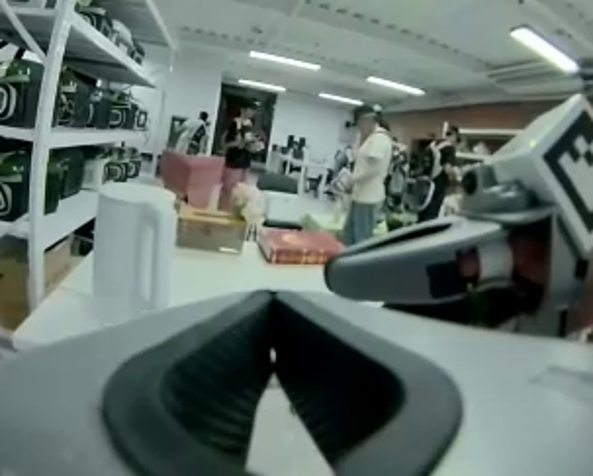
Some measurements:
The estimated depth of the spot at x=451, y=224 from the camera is 19.8 cm.
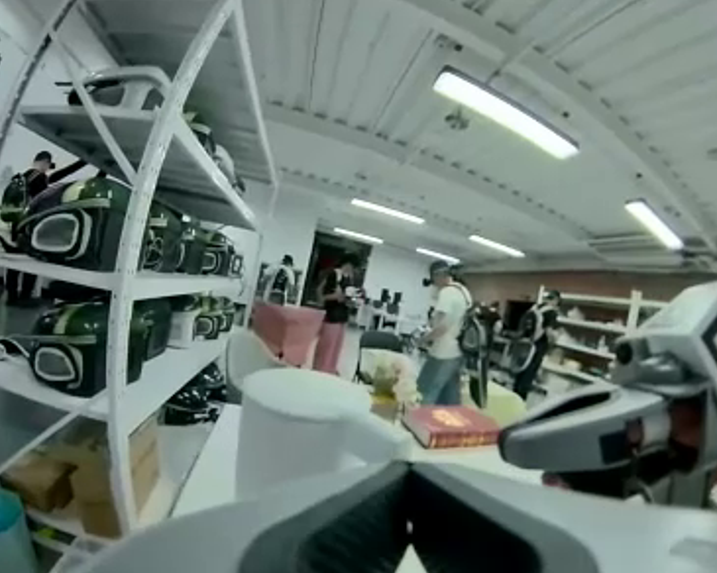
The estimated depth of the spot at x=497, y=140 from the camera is 267.1 cm.
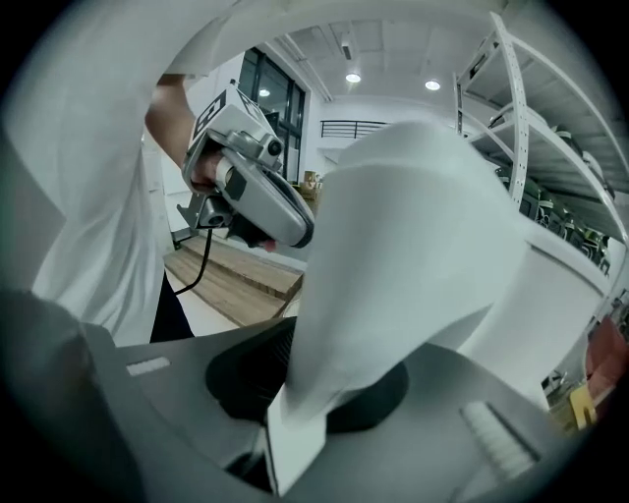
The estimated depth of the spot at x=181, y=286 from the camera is 127.7 cm.
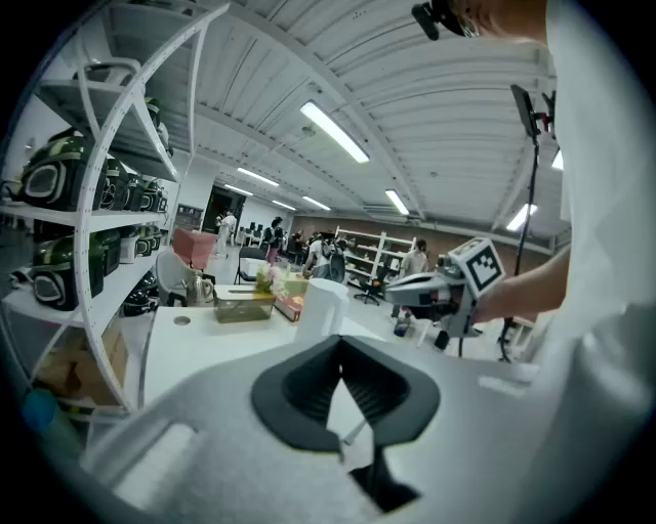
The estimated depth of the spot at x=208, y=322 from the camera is 41.8 cm.
